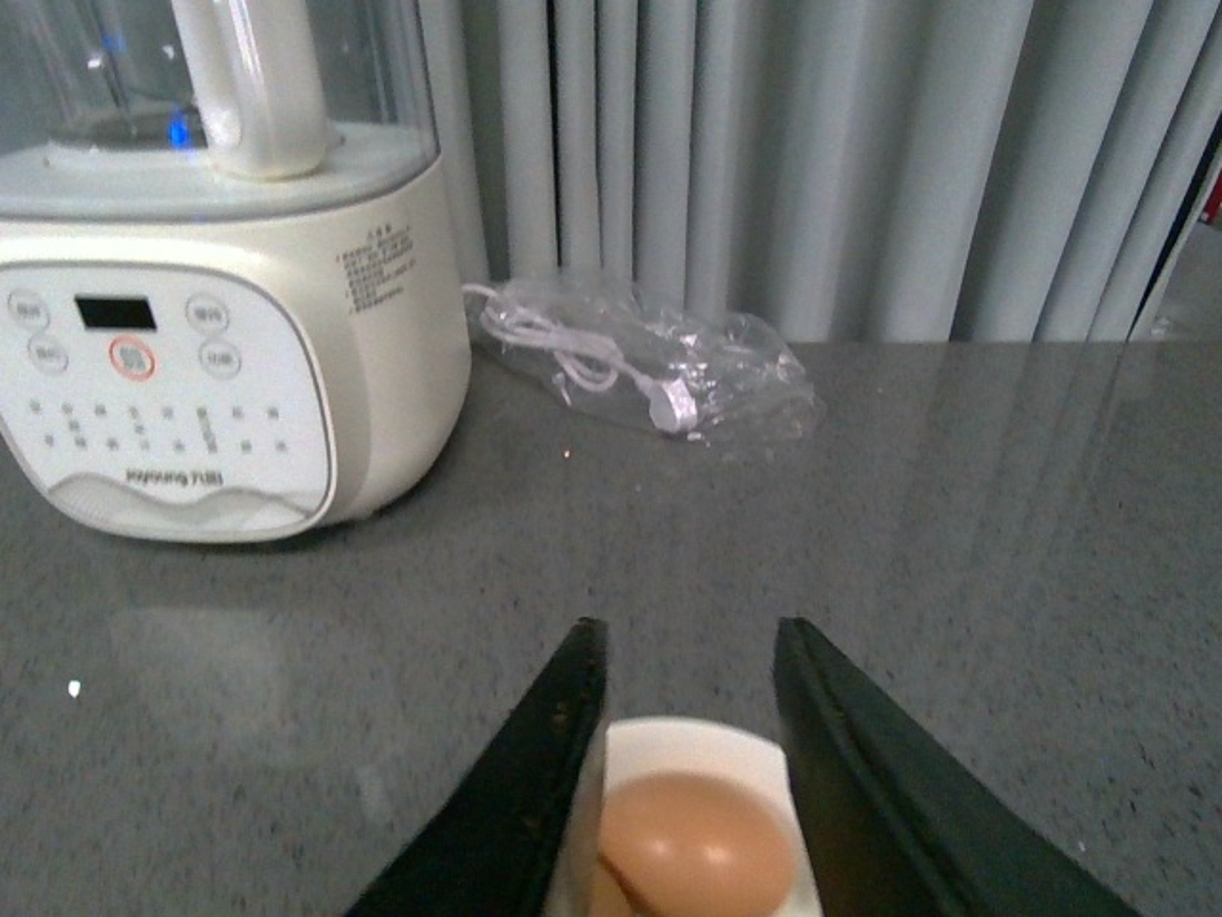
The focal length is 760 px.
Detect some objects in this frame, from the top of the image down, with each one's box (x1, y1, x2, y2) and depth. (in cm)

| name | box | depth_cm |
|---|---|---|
| white cable in plastic bag | [464, 275, 821, 445] | 51.6 |
| brown egg | [600, 772, 796, 917] | 20.5 |

